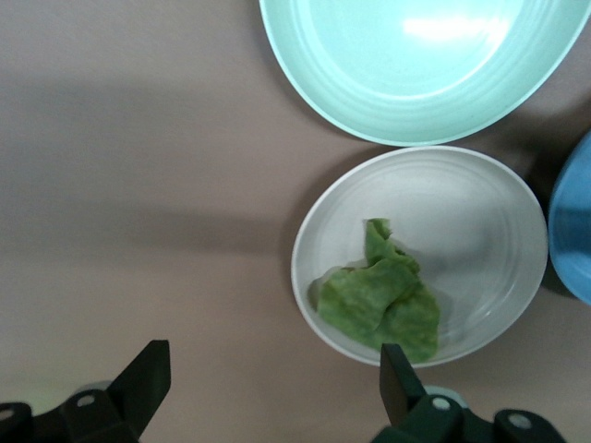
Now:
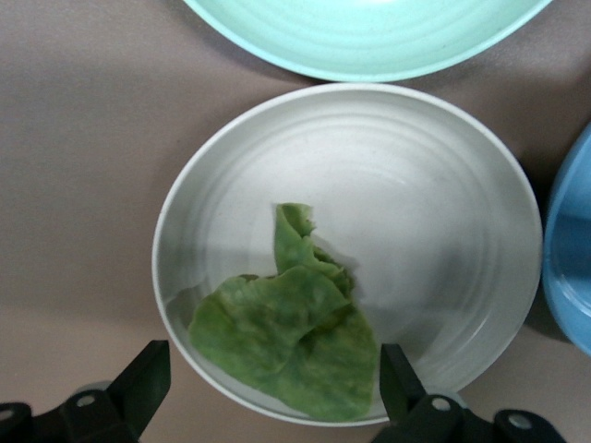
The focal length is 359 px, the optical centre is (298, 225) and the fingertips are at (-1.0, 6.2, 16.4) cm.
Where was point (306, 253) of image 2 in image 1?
[388, 250]
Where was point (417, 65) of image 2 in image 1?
[456, 132]
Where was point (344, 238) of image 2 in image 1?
[412, 238]
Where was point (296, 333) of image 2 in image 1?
[384, 303]
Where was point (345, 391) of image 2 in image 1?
[419, 341]
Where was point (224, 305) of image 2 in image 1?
[335, 289]
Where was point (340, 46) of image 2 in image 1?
[405, 123]
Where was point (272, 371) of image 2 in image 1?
[371, 330]
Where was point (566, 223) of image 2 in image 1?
[564, 215]
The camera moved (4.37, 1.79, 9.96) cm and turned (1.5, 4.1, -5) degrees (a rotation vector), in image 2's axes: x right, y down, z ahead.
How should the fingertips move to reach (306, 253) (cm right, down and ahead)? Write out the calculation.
In image 1: (388, 250)
Lens distortion: small
Without the rotation = (388, 250) rotated by (-1.5, -4.1, 5) degrees = (358, 266)
Parallax in x = 358 − 306 = 52 px
Pixels from centre = 358 − 298 = 60 px
Depth = (focal length × move right − pixels from centre × move ahead) / parallax = (359 × 4.37 − 60 × 9.96) / 52 = (1568.83 − 597.6) / 52 = 971.23 / 52 = 18.7 cm
Right of the camera = (x − centre x) × depth / focal length = (306 − 298) × 18.7 / 359 = 0.4 cm
Down from the camera = (y − centre y) × depth / focal length = (253 − 225) × 18.7 / 359 = 1.5 cm
Offset = (right, down, depth) − fingertips = (0.4, 1.5, 18.7) − (-1.0, 6.2, 16.4) = (1.4, -4.7, 2.3) cm
Would the fingertips close on that exact spot? no
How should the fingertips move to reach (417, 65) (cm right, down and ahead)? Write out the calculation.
In image 1: (456, 132)
Lens distortion: small
Without the rotation = (456, 132) rotated by (-1.5, -4.1, 5) degrees = (432, 157)
Parallax in y = 157 − 65 = 92 px
Pixels from centre = 157 − 225 = -68 px
Depth = (focal length × move down − pixels from centre × move ahead) / parallax = (359 × 1.79 − (-68) × 9.96) / 92 = (642.61 − (-677.28)) / 92 = 1319.89 / 92 = 14.3 cm
Right of the camera = (x − centre x) × depth / focal length = (417 − 298) × 14.3 / 359 = 4.7 cm
Down from the camera = (y − centre y) × depth / focal length = (65 − 225) × 14.3 / 359 = -6.4 cm
Offset = (right, down, depth) − fingertips = (4.7, -6.4, 14.3) − (-1.0, 6.2, 16.4) = (5.7, -12.6, -2.1) cm
Would the fingertips close on that exact spot? no
